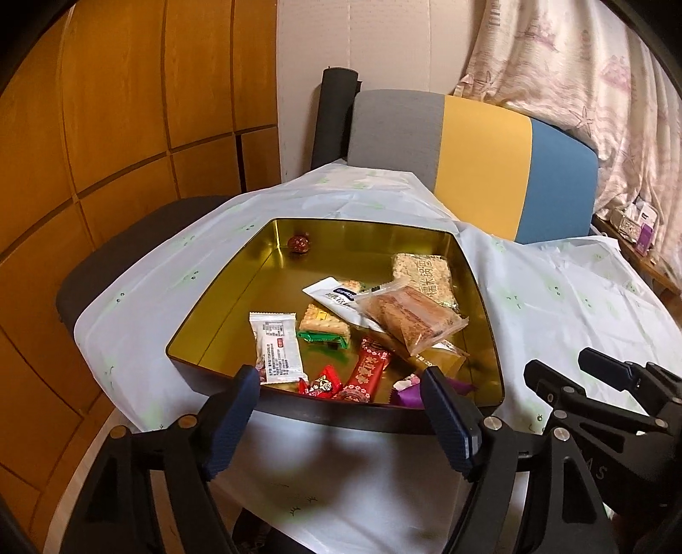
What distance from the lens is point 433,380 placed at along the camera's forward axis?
92 mm

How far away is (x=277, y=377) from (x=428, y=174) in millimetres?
987

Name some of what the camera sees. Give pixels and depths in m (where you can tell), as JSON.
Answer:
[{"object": "small round red candy", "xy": [299, 243], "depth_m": 0.398}, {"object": "white sachet", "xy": [333, 293], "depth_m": 0.282}, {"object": "white packet", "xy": [275, 345], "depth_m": 0.248}, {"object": "rice cracker slab", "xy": [421, 272], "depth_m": 0.314}, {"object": "gold tin", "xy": [222, 298], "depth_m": 0.286}, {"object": "clear-wrapped brown cake", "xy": [408, 318]}]

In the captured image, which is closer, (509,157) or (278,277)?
(278,277)

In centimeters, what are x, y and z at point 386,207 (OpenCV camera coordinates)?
(10.9, -20.1, 55.9)

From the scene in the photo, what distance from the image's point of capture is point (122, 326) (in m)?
0.28

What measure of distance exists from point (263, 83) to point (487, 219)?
1272 millimetres

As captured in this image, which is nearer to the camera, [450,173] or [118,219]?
[118,219]

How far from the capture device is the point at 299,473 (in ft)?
0.55

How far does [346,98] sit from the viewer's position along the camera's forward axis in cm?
94.6

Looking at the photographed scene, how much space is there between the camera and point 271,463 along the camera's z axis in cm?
17.3

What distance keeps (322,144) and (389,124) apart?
13.62 inches

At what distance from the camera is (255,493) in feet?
0.50

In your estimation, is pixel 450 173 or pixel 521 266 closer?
pixel 521 266

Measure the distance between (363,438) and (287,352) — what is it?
0.11 meters

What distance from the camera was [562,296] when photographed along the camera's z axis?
333mm

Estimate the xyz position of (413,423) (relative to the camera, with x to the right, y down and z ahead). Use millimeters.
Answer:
(55, 92, 171)

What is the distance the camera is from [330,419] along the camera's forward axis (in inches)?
7.41
